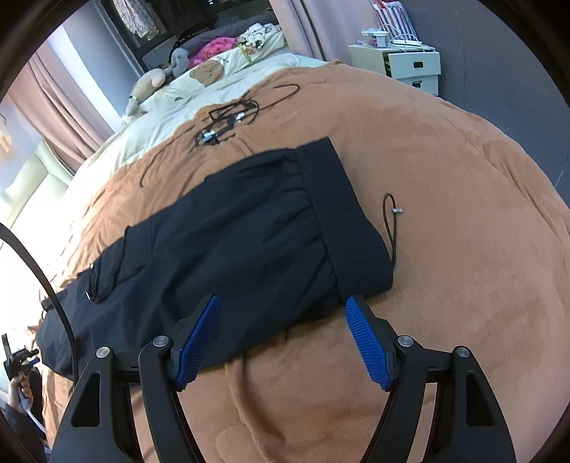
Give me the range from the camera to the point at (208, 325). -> 0.09 m, roughly.
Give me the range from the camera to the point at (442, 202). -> 0.17 m, roughly.
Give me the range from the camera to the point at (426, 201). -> 0.18 m, roughly.
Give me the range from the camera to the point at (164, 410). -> 0.04 m, roughly.
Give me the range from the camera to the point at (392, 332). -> 0.08 m, roughly.
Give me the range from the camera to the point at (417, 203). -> 0.18 m, roughly.
